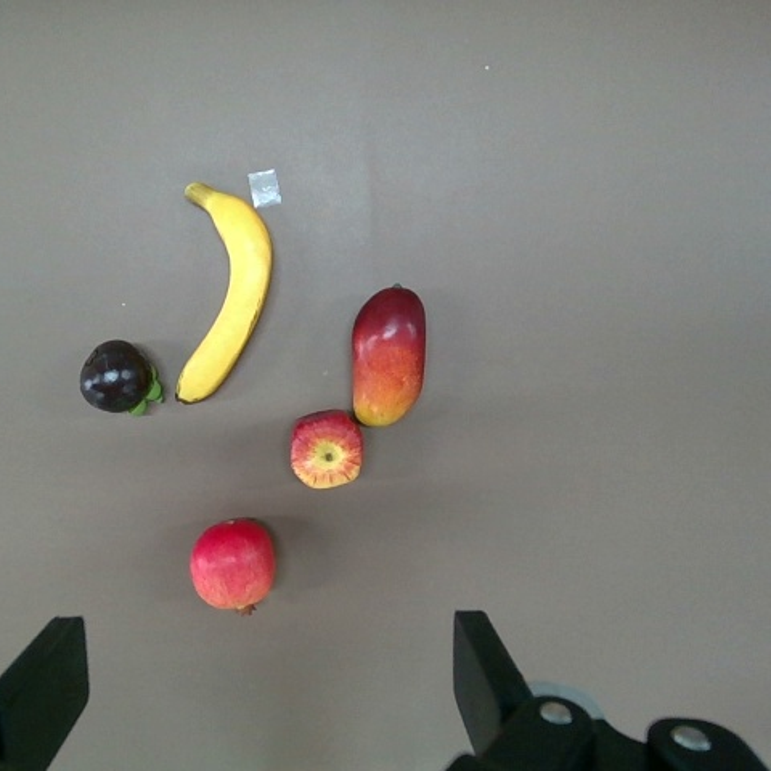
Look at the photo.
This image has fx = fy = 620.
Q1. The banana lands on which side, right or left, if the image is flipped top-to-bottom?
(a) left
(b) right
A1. (a)

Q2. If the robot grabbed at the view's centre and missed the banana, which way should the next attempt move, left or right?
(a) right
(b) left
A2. (b)

